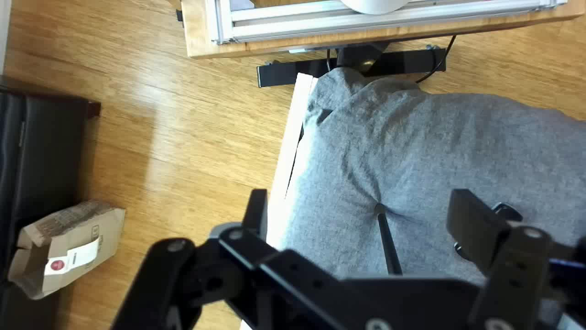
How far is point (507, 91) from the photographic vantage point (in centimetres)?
112.8

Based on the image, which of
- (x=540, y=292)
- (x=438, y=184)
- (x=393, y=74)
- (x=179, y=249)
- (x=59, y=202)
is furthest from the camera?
(x=59, y=202)

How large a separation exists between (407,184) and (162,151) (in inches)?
37.90

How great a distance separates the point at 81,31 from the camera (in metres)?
1.29

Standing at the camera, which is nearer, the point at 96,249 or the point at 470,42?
the point at 470,42

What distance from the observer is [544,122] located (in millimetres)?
792

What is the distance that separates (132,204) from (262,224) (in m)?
1.41

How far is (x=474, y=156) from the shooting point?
0.76 m

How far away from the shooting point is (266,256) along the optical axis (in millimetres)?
98

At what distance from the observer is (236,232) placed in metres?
0.12

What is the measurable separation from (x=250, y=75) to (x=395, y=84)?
0.57 meters

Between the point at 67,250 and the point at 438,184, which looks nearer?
the point at 438,184

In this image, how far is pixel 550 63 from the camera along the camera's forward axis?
3.606ft

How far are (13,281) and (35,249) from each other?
12.9 centimetres

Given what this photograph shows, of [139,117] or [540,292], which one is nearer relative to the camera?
[540,292]

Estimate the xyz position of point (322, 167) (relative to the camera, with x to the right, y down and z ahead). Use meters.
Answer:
(0.066, 0.001, 0.811)

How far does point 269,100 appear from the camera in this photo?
4.085 feet

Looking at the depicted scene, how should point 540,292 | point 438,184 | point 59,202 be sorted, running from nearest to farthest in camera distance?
point 540,292
point 438,184
point 59,202

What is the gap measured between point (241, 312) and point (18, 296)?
1.52m

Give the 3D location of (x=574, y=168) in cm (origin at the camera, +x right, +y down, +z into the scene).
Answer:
(60.3, 0.3, 72.8)

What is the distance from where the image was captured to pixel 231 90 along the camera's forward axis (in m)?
1.26

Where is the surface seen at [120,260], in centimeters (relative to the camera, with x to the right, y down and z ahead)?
(-74.0, 39.3, 142.3)

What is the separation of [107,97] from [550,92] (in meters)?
1.59
